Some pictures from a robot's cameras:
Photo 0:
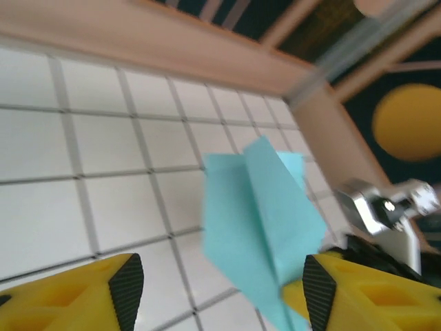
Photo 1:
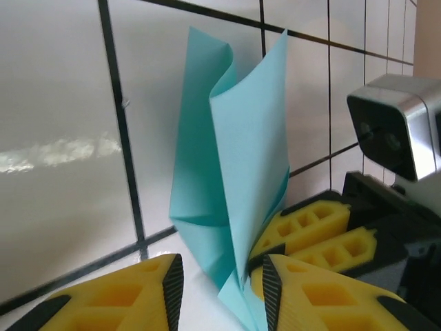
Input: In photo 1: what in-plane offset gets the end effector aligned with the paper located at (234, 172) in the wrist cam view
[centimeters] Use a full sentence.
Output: The planar move that aligns the end effector with the paper located at (234, 172) is 0.6 centimeters right and 0.7 centimeters up.
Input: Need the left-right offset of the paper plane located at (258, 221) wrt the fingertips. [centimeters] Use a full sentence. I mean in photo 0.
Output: The left/right gap between the gripper fingers and the paper plane located at (258, 221) measures 3.5 centimeters right.
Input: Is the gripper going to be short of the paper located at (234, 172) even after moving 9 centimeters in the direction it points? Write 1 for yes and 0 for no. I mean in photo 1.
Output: 0
